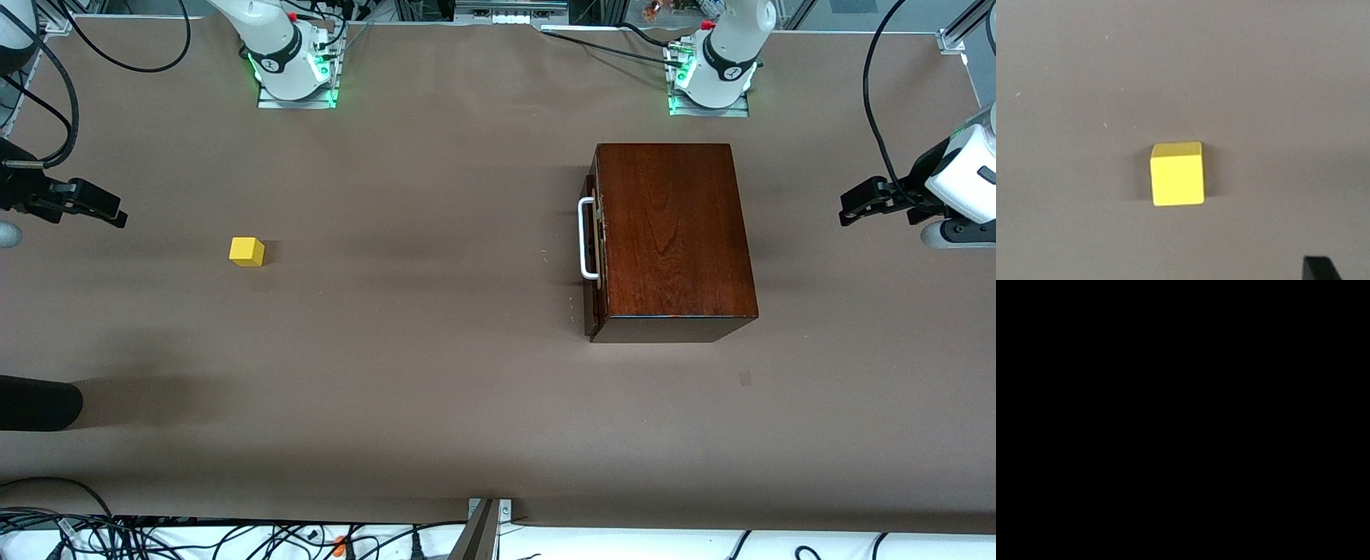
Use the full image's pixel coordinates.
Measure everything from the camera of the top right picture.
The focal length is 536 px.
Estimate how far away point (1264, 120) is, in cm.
54.9
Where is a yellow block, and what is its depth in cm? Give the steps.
Position in the image: (1177, 174)
Endpoints: (1151, 175), (1205, 172)
Span in the image = sqrt((1205 - 1151)**2 + (175 - 172)**2) = 54 px
Real span ~ 5.1 cm
Distance from the camera = focal length * real span / span in the image = 536 * 5.1 / 54 = 50.6 cm
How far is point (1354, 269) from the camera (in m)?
0.573
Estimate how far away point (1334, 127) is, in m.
0.548
